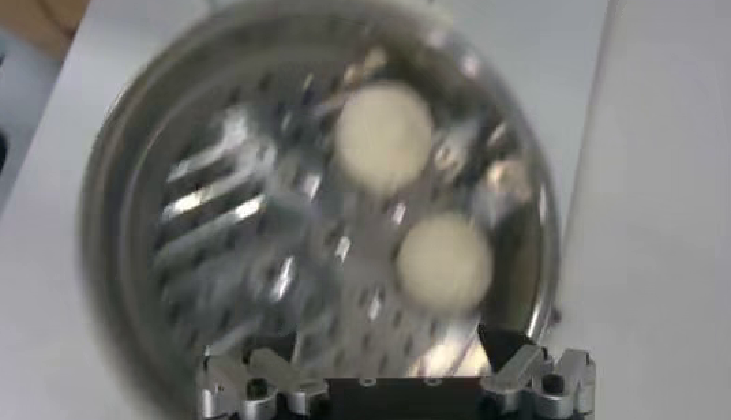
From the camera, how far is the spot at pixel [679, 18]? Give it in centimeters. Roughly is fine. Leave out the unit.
60
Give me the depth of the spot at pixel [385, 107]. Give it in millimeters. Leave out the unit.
284
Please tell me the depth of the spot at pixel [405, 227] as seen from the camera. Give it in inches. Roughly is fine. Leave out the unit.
14
